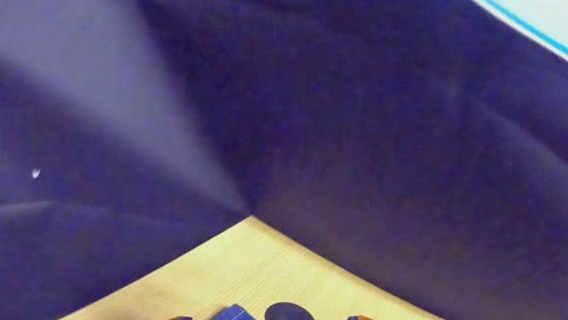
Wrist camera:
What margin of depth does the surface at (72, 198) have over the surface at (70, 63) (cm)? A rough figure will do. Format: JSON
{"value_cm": 7}
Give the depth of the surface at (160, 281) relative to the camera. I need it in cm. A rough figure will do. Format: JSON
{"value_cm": 30}
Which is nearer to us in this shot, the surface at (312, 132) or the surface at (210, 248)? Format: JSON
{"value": "surface at (312, 132)"}
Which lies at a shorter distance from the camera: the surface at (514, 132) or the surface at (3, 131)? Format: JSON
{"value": "surface at (514, 132)"}
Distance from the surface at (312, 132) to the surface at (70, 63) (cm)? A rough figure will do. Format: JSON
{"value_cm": 30}
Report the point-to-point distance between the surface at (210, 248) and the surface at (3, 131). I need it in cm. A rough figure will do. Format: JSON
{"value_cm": 33}
